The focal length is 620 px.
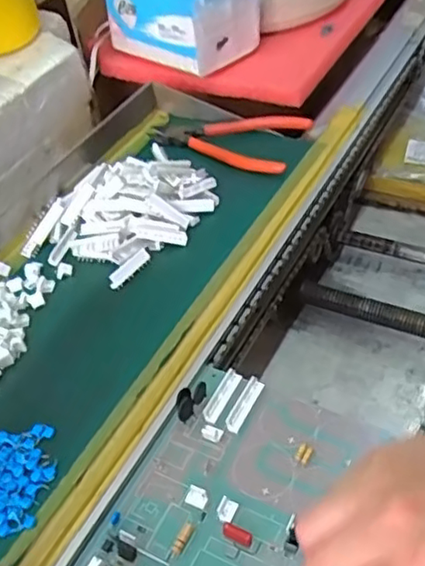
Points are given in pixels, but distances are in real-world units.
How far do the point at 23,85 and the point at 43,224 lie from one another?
158 mm

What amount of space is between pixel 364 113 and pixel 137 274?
0.934 feet

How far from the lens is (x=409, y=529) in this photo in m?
0.235

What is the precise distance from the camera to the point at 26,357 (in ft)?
1.437

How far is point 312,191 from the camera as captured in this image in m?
0.542

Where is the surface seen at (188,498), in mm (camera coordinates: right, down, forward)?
(-14, 124, 351)

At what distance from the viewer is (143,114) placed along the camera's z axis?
64.0 centimetres

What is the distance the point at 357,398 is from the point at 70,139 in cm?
38.9

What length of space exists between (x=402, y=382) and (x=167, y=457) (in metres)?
0.237

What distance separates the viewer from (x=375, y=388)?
51.9 cm

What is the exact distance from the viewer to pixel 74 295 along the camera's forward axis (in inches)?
18.89

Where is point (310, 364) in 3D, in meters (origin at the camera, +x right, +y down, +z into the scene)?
(0.086, 0.071, 0.540)

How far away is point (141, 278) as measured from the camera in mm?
489

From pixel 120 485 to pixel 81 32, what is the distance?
1.769 feet

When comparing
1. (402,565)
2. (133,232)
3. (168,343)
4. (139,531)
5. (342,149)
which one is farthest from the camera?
(342,149)

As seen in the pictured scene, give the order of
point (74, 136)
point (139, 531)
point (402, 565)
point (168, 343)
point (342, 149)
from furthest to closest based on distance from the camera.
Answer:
point (74, 136)
point (342, 149)
point (168, 343)
point (139, 531)
point (402, 565)

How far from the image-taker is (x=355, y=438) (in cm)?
37.5

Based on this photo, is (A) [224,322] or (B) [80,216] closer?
(A) [224,322]

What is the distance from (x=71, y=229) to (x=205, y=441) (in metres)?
0.228

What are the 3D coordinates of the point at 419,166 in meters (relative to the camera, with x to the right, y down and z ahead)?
(0.221, -0.124, 0.671)

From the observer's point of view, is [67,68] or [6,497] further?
[67,68]

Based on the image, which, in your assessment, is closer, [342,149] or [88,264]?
[88,264]

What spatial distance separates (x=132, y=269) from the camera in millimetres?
477
